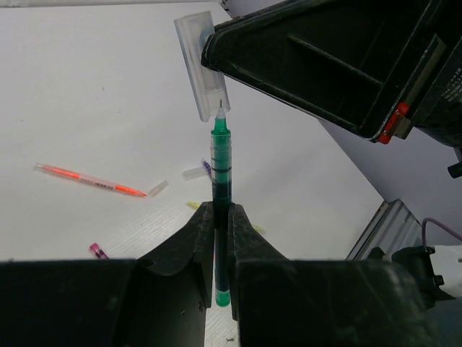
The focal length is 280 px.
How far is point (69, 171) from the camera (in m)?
0.384
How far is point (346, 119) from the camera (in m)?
0.141
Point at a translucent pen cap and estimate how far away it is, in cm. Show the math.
Pixel: (195, 28)
Opposite edges: (192, 15), (217, 112)
Size in the image = √((217 − 192)² + (112 − 15)²) = 100 px
True size ≈ 4.0 cm
Depth = focal length × true size / size in the image = 280 × 4.0 / 100 = 11.2 cm
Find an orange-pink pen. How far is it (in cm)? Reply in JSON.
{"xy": [63, 173], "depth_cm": 37.8}
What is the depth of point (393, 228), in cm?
66.7
